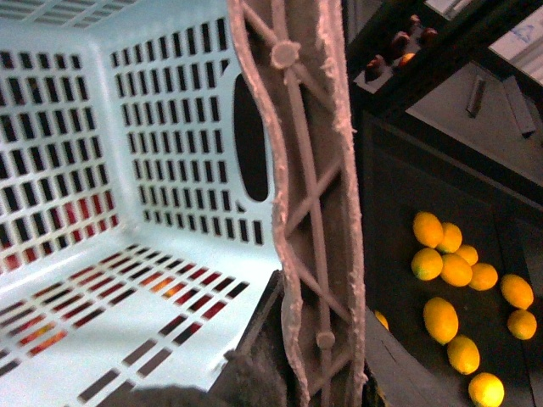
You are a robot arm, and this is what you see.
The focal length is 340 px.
Which way should the lemon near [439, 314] be pushed to move it toward the middle of the photo, left or right? Answer: Left
If the camera turned toward the lemon and badly overshot, from which edge of the view would the lemon leave, left or right? Answer: Left
